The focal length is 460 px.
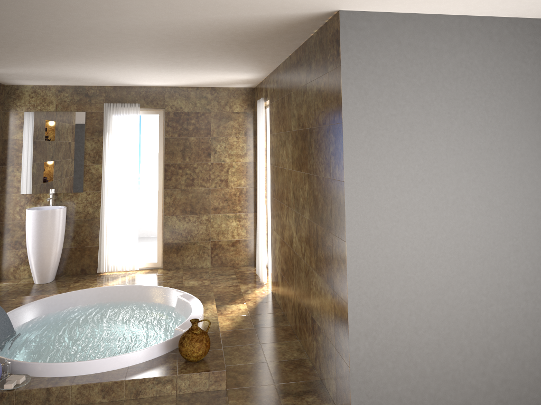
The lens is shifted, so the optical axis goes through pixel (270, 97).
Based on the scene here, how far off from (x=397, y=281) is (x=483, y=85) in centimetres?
137

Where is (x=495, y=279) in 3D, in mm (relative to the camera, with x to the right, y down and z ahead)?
(1414, 1144, 2872)

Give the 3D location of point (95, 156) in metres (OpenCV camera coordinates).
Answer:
(-2.36, 0.79, 6.15)

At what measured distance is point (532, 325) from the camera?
2.88 meters

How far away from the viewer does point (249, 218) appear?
6.42 meters

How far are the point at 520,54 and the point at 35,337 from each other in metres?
4.37

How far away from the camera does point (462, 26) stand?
302cm

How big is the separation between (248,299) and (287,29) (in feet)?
10.3

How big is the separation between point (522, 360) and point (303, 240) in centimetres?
165

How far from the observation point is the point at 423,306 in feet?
9.10

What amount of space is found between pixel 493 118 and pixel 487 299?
3.72ft

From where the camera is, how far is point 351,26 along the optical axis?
2886 mm

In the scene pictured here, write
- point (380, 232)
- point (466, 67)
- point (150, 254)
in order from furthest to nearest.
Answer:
1. point (150, 254)
2. point (466, 67)
3. point (380, 232)

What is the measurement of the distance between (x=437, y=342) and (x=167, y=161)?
14.2 feet

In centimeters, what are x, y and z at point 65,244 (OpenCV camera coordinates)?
(-268, 192, 597)

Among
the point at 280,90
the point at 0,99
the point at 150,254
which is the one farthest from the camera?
the point at 150,254

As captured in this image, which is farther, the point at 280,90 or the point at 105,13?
the point at 280,90

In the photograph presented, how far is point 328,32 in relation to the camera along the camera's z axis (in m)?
3.11

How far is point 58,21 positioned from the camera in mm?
3078

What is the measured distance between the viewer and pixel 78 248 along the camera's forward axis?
5.99 metres

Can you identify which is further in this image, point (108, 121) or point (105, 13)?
point (108, 121)

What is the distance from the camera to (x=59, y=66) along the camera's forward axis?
476 centimetres
